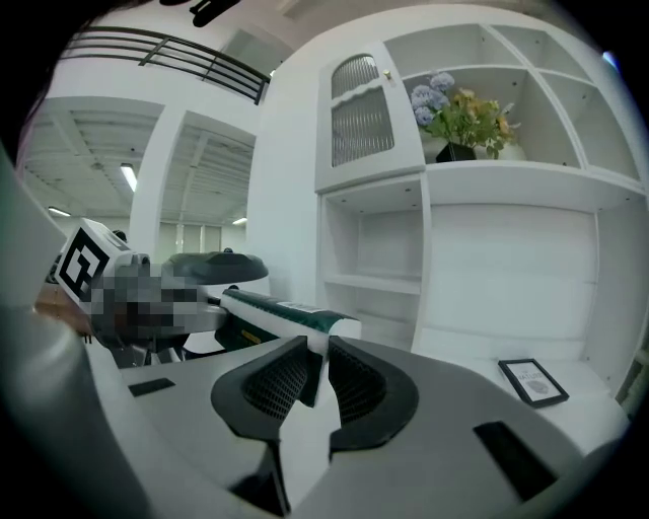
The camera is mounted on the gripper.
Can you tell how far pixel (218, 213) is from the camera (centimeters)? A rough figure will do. The depth is 425 cm.
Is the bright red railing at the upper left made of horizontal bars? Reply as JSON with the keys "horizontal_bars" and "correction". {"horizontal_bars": true, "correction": "The railing is black, not bright red."}
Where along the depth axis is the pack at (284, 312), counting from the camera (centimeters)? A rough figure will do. Roughly 12 cm from the viewpoint.
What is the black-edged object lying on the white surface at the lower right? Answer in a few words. A small picture frame
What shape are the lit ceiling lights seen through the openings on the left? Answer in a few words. Long, thin strips
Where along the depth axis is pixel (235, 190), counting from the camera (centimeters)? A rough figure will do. I'd say 297 cm.
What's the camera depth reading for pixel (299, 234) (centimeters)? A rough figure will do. Looks like 86 cm.
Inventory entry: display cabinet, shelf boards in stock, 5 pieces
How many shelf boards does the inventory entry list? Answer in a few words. 5 pieces
